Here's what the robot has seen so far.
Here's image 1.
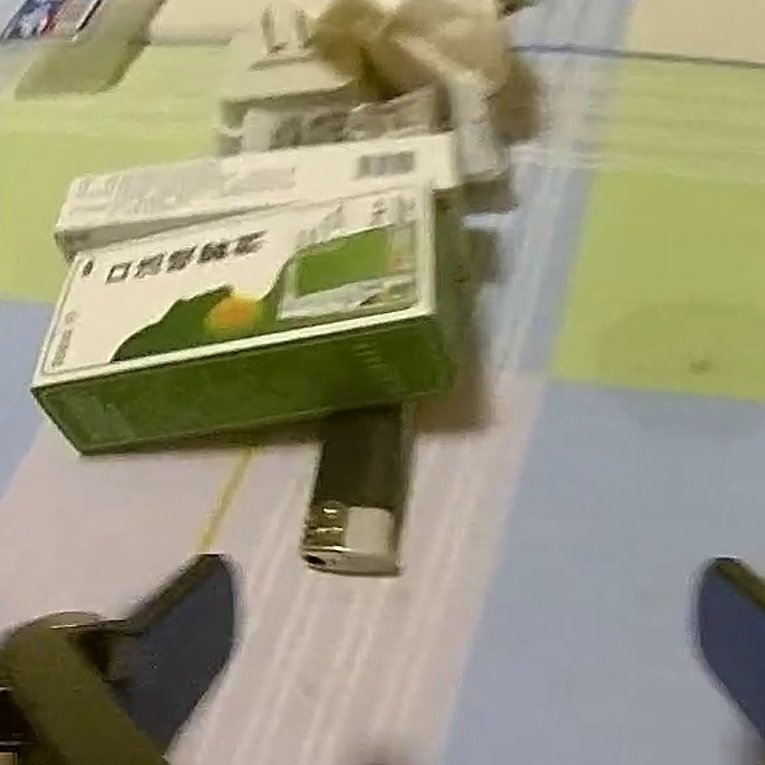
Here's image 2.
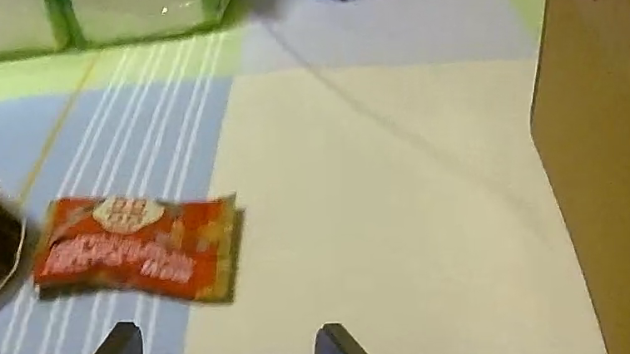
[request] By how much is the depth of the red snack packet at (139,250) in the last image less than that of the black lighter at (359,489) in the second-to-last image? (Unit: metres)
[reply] 0.050 metres
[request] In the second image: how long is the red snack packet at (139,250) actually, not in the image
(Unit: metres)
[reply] 0.066 metres
